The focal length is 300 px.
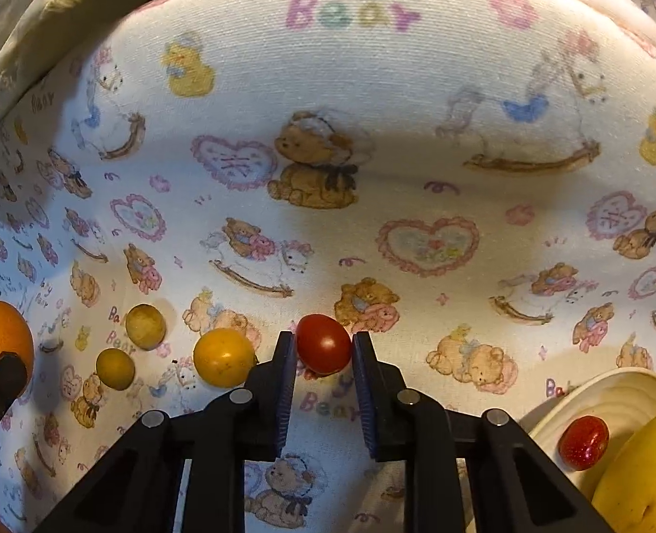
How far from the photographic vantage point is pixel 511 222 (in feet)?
0.267

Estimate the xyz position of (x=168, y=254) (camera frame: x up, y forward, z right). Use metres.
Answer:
(0.006, 0.139, -0.083)

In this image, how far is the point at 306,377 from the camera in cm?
13.1

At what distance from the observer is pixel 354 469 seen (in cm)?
10.5

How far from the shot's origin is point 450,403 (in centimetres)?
11.7

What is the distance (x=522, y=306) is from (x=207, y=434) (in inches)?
5.24

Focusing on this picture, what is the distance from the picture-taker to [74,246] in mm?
156

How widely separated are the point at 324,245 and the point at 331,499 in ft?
0.355

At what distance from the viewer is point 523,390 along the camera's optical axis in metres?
0.113

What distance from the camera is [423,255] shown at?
0.344ft

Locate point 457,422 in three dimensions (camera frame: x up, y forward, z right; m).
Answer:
(-0.044, 0.069, 0.037)

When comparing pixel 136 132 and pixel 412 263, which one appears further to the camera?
pixel 412 263

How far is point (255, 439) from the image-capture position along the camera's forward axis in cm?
6.4

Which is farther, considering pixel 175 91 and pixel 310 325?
pixel 310 325

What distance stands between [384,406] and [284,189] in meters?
0.073

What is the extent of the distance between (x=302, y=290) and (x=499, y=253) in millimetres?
85

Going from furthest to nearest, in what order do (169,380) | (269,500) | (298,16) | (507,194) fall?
(169,380)
(269,500)
(507,194)
(298,16)

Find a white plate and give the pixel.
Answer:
(613,391)
